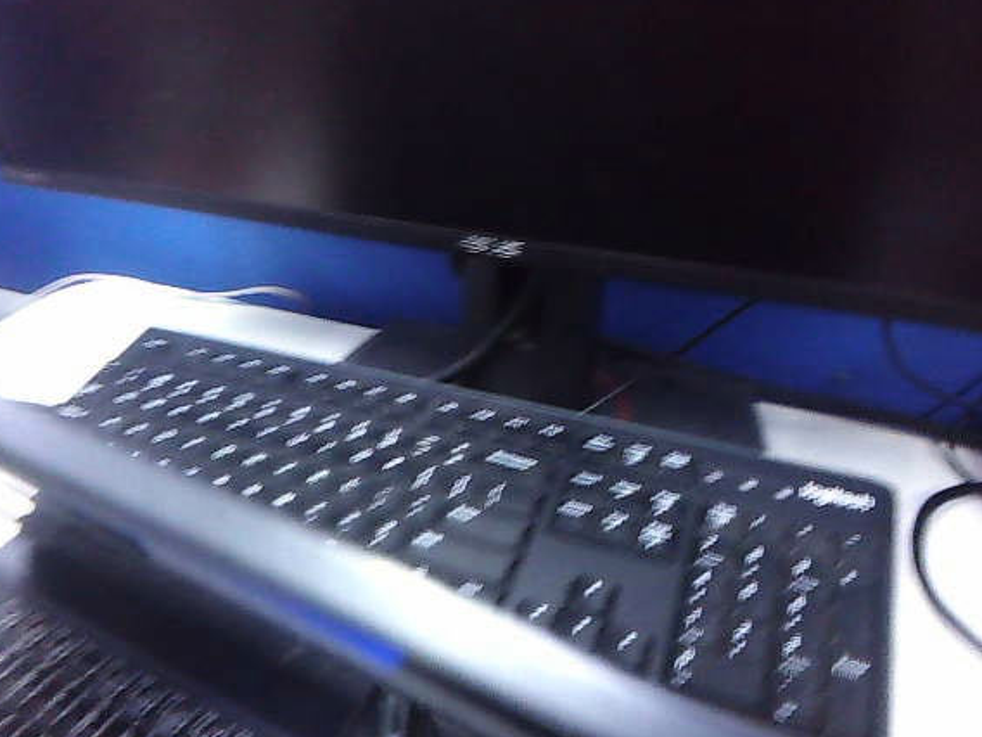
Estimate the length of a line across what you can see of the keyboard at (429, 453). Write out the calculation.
True span ≈ 44.0 cm
Opposite edges: (136, 341), (886, 630)
Span in the image = √((886 - 136)² + (630 - 341)²) = 804 px
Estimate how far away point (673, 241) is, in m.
0.319
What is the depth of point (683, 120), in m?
0.292
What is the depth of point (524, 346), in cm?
42.4
